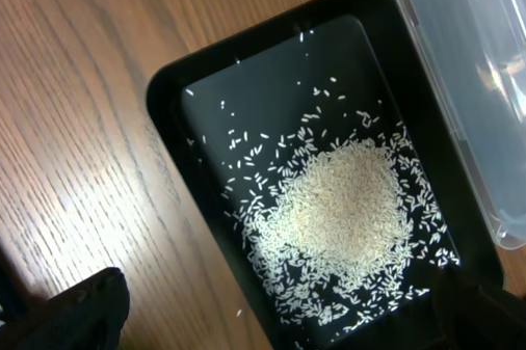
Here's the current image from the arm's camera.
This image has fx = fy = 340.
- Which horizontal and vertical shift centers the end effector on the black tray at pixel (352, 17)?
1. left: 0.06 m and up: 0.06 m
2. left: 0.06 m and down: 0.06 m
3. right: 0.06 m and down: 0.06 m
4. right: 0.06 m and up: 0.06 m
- 4
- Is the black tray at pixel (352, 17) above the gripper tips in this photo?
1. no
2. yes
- 2
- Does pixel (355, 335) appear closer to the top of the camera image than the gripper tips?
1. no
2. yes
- 1
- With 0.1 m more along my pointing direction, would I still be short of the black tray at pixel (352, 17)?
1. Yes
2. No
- 1
